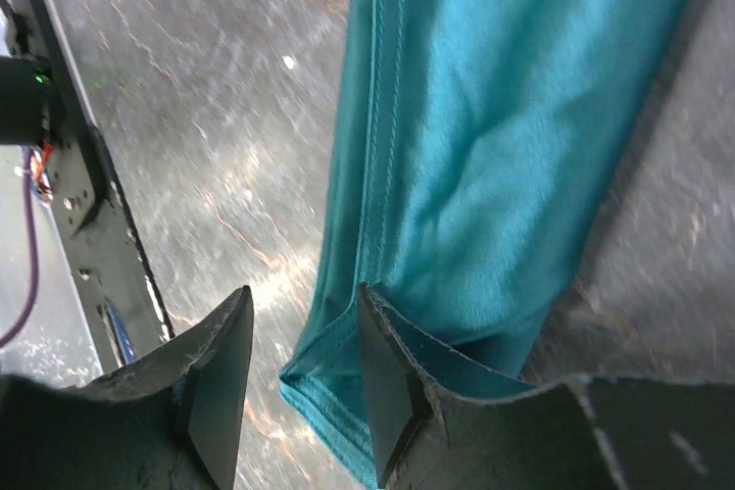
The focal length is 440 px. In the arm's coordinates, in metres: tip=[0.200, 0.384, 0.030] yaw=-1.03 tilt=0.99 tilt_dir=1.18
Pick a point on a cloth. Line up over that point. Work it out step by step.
Cloth: at (496, 86)
Going straight down, the gripper lands at: (324, 290)
Error right in the image ≈ 0.057 m
Error up in the image ≈ 0.062 m
Image right, in the arm's axes = (cos(yaw), sin(yaw)) = (cos(-1.03), sin(-1.03)) = (0.515, -0.857)
Image up, in the arm's axes = (-sin(yaw), cos(yaw)) = (0.857, 0.515)
Move = error right · image right + error up · image up = 0.057 · (0.515, -0.857) + 0.062 · (0.857, 0.515) = (0.082, -0.017) m
Target = tip + move = (0.200, 0.384) + (0.082, -0.017) = (0.282, 0.367) m
Distance to move = √(0.082² + (-0.017)²) = 0.084 m
Already lined up (within 0.02 m)? 0.084 ≥ 0.02, so no
